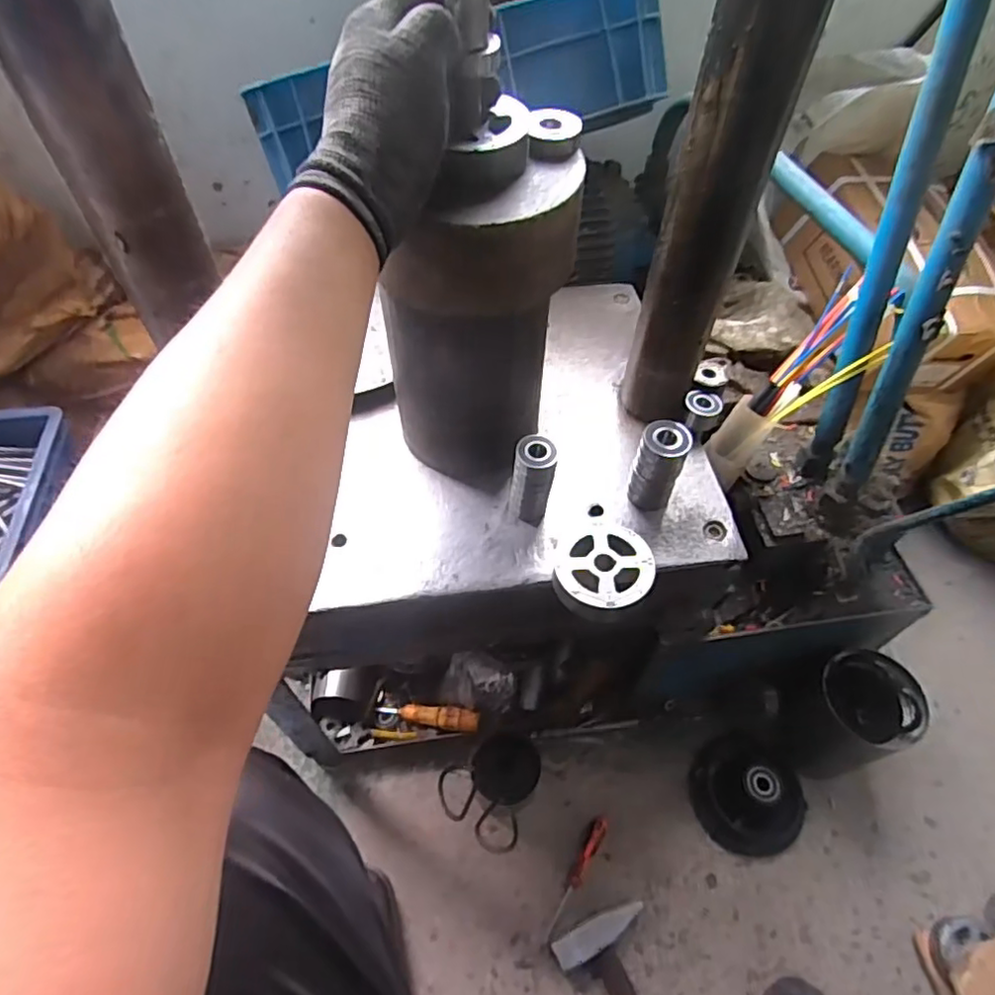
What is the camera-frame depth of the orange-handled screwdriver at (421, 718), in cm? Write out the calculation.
Opposite edges: (376, 713), (479, 718)
Real size across the view ≈ 14.0 cm
Size in pixels = √((479 − 376)² + (718 − 713)²) = 103 px
Focal length ≈ 620 px
Depth = focal length × real size / size in pixels = 620 × 14.0 / 103 = 84.3 cm
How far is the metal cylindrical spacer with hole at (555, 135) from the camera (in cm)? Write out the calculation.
Opposite edges: (553, 108), (553, 162)
Real size across the view ≈ 3.6 cm
Size in pixels = 162 − 108 = 54 px
Depth = focal length × real size / size in pixels = 620 × 3.6 / 54 = 41.3 cm
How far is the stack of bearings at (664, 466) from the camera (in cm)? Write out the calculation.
Opposite edges: (675, 421), (637, 509)
Real size across the view ≈ 8.2 cm
Size in pixels = √((675 − 637)² + (509 − 421)²) = 96 px
Depth = focal length × real size / size in pixels = 620 × 8.2 / 96 = 53.0 cm
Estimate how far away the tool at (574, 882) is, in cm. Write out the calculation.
Opposite edges: (602, 816), (548, 943)
Real size across the view ≈ 17.1 cm
Size in pixels = √((602 − 548)² + (943 − 816)²) = 138 px
Depth = focal length × real size / size in pixels = 620 × 17.1 / 138 = 76.8 cm
